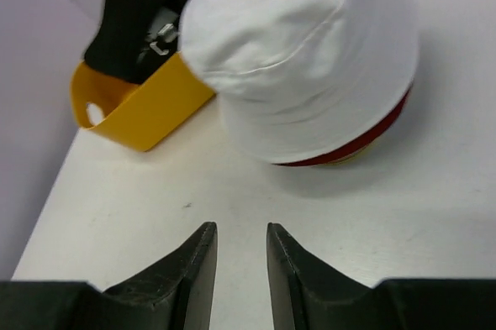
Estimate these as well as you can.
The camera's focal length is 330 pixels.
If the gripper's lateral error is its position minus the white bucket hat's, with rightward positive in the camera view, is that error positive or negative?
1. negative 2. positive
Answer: 1.
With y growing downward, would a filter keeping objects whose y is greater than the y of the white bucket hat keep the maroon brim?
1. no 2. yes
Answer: 2.
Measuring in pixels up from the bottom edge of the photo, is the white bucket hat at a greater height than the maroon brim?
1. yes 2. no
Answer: 1.
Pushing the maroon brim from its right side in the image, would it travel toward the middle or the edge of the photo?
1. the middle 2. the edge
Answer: 1.
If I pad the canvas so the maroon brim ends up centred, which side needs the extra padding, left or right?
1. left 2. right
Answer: 2.
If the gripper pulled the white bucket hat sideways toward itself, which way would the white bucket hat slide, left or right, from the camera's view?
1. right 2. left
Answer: 2.
